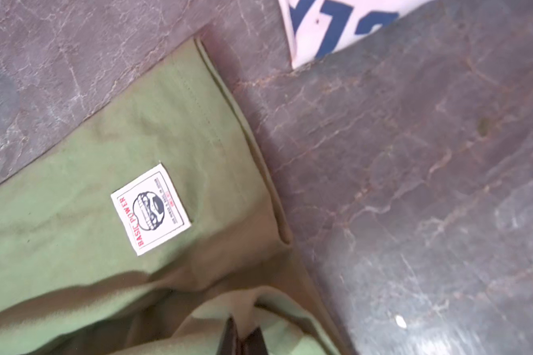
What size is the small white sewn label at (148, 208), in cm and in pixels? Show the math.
Actual span: about 4.0 cm
Endpoints: (134, 179), (165, 241)
Span in pixels = sqrt((165 - 134)^2 + (241 - 179)^2) = 69 px
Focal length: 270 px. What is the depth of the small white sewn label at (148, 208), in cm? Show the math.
Depth = focal length * actual span / span in pixels = 270 * 4.0 / 69 = 15.7 cm
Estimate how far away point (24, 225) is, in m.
0.189
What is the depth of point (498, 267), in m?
0.126
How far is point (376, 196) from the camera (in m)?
0.141
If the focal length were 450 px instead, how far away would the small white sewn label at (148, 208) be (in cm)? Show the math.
Depth = focal length * actual span / span in pixels = 450 * 4.0 / 69 = 26.1 cm
